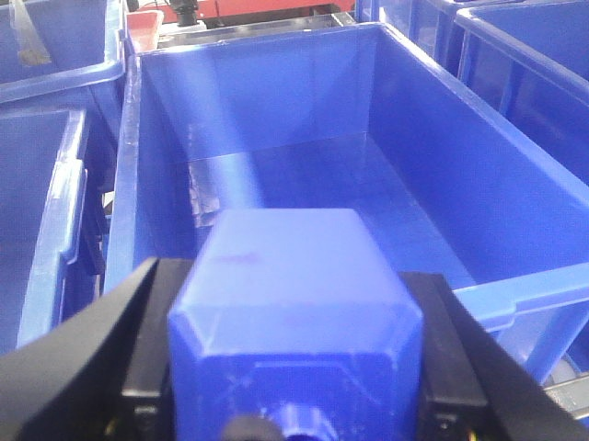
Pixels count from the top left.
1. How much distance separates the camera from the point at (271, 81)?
~64.0 cm
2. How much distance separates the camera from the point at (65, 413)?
~6.3 cm
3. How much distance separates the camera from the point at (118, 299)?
~8.9 cm
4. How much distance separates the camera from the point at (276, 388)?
~6.8 cm
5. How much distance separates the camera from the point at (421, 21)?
~77.0 cm
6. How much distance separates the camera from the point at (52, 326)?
~27.4 cm
